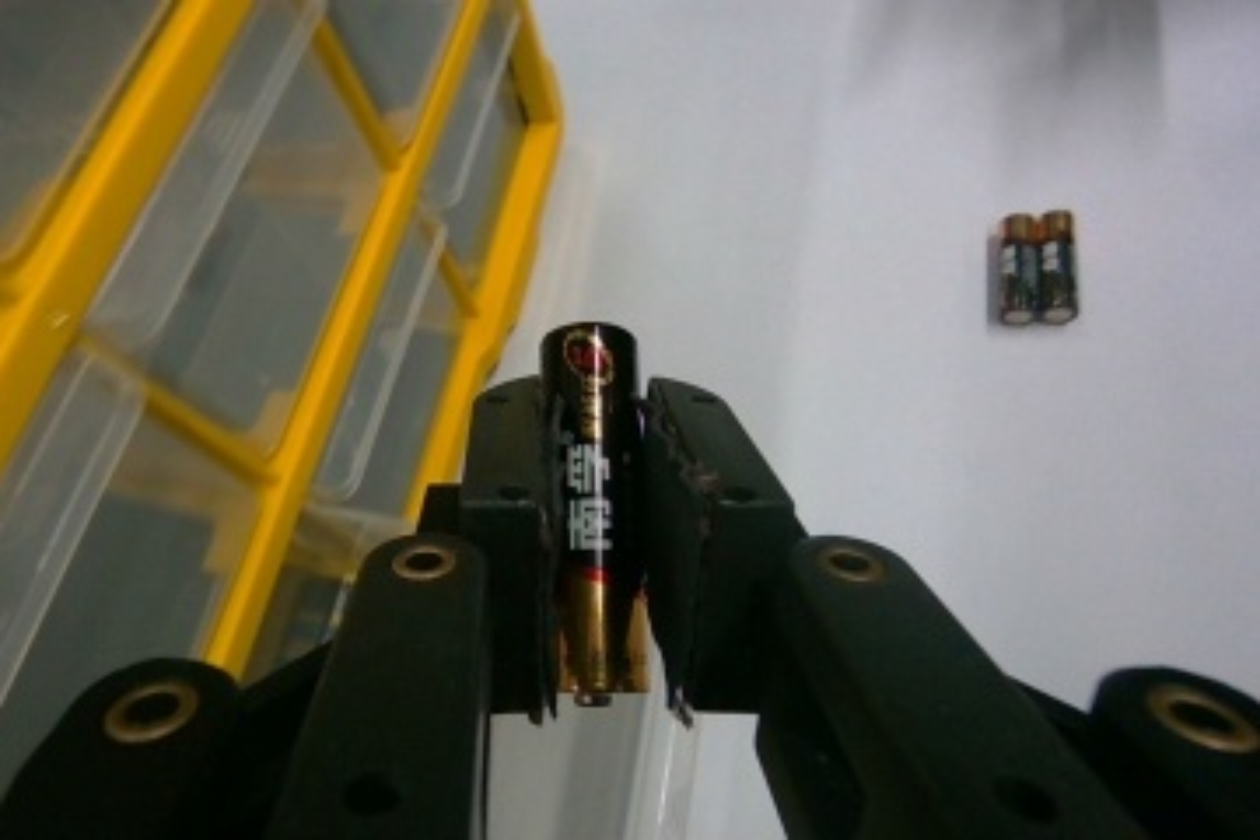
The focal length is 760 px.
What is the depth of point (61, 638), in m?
0.165
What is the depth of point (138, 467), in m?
0.179
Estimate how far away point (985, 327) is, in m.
0.320
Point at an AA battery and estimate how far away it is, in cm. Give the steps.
Position in the image: (589, 376)
Edges: (587, 323), (605, 700)
Apparent span = √((605 − 587)² + (700 − 323)²) = 377 px
Actual span ≈ 4.8 cm
Depth = focal length × actual span / apparent span = 760 × 4.8 / 377 = 9.7 cm
